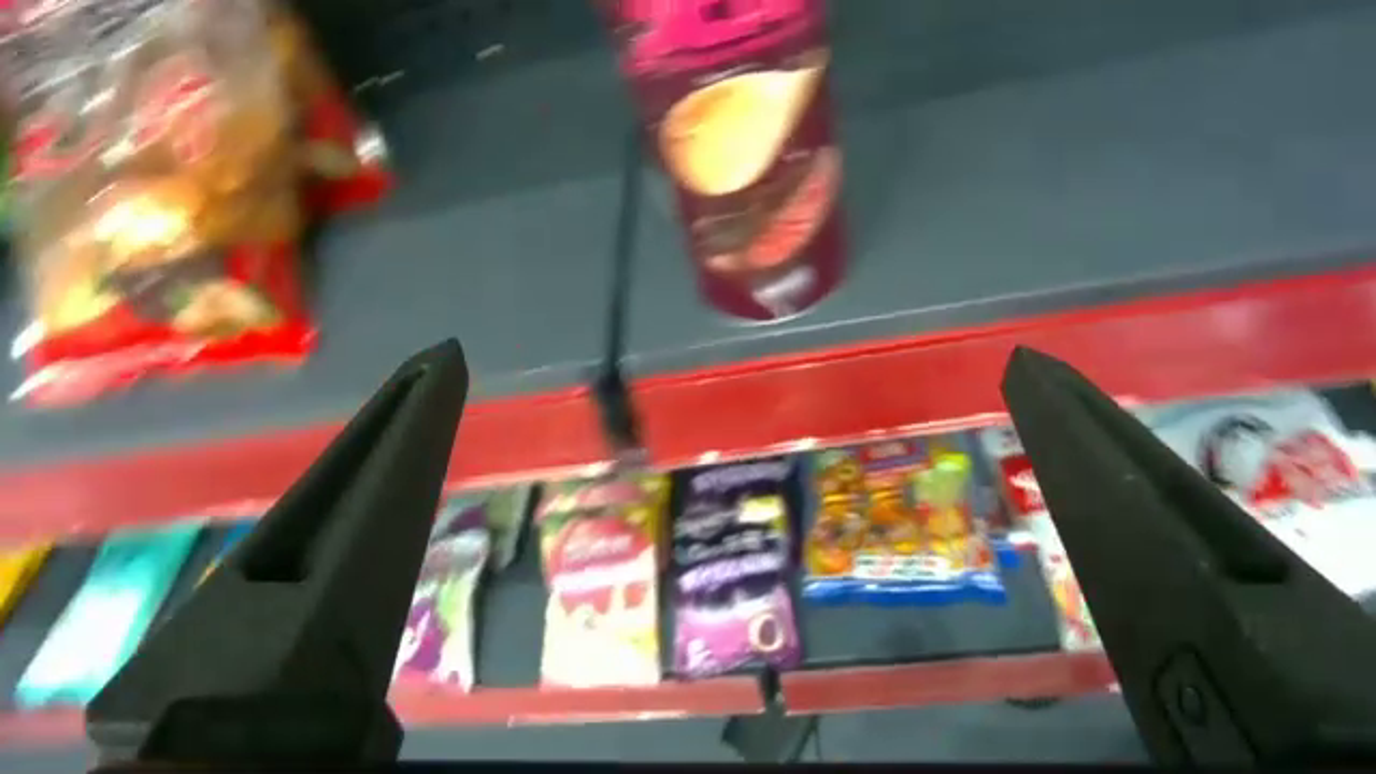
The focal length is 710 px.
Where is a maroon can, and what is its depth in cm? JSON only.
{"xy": [723, 56], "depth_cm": 19.2}
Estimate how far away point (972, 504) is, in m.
0.59
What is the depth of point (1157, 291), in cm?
23.9
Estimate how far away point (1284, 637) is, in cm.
7.2
